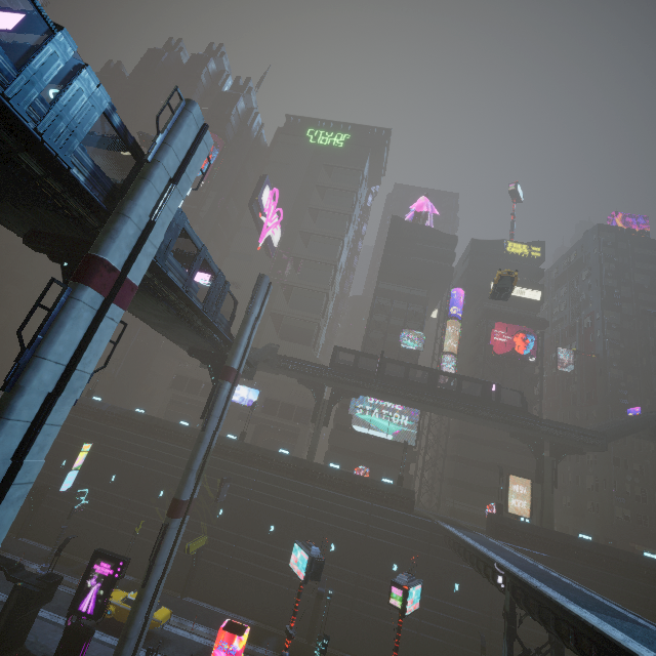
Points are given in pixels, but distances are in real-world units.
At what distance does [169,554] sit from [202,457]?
5.84 metres

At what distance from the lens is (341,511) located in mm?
32500

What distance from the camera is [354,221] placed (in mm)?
73562

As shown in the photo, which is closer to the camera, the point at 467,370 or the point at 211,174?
the point at 467,370

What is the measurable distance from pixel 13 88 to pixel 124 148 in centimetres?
561

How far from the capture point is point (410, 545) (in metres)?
31.2

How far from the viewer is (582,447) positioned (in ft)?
121

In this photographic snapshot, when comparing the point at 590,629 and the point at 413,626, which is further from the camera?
the point at 413,626

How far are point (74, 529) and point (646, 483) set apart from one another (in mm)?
67259

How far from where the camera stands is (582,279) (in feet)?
184

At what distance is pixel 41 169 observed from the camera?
9805 millimetres

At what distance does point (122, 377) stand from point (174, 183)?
51432 mm

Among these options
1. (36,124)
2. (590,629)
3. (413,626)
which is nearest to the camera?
(36,124)

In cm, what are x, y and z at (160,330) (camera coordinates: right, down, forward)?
(-1203, 18, 2355)

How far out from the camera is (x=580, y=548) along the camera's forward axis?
31031 millimetres

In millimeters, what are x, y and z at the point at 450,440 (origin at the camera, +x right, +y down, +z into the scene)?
(17808, 16318, 47688)

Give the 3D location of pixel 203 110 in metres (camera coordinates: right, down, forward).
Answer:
(-29.95, -52.38, 78.88)

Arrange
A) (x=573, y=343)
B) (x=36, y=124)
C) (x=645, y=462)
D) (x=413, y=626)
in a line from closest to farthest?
1. (x=36, y=124)
2. (x=413, y=626)
3. (x=645, y=462)
4. (x=573, y=343)

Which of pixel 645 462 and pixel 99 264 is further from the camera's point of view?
pixel 645 462

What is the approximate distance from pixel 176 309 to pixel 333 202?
55.5 m

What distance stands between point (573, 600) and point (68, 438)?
4522 centimetres

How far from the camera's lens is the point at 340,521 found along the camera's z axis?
1268 inches

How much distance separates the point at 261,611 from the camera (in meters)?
30.0
